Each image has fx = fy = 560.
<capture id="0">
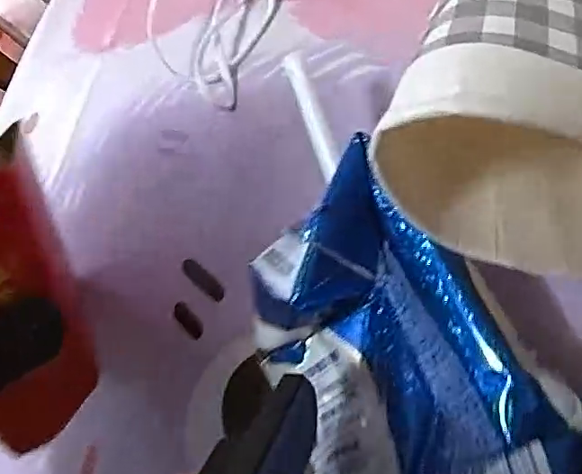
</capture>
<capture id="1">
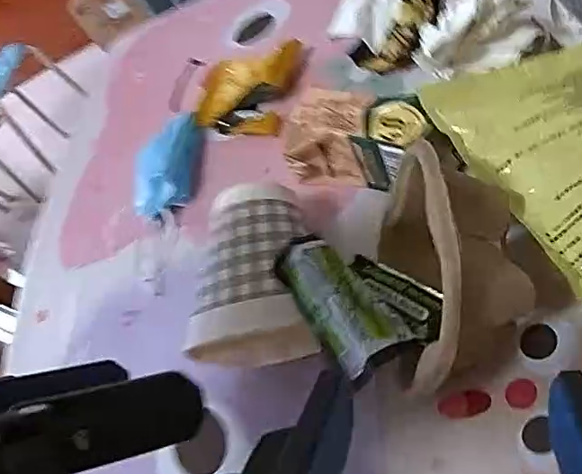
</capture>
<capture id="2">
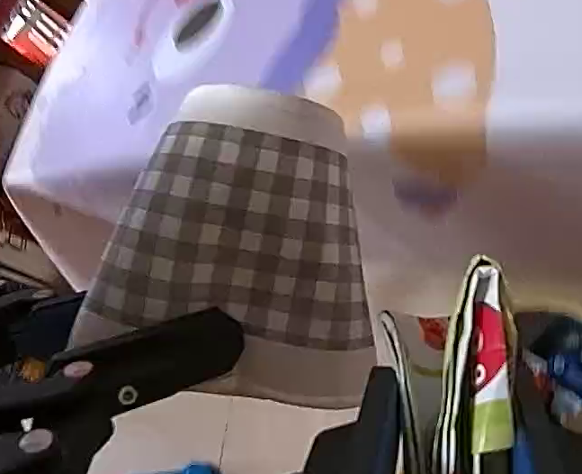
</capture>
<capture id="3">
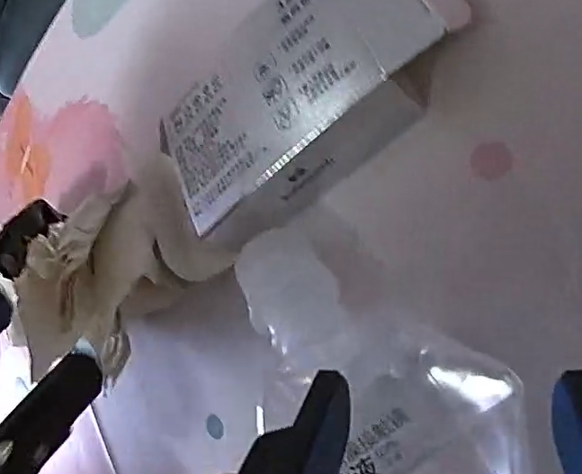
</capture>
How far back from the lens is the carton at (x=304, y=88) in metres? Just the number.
0.166
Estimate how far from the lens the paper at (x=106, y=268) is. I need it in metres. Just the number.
0.206
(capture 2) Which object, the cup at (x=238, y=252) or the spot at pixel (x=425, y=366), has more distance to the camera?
cup at (x=238, y=252)
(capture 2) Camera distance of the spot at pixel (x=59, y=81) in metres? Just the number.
0.445
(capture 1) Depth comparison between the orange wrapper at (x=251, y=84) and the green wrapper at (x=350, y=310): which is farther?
orange wrapper
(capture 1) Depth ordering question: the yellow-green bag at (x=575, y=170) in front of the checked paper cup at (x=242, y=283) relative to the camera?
Yes
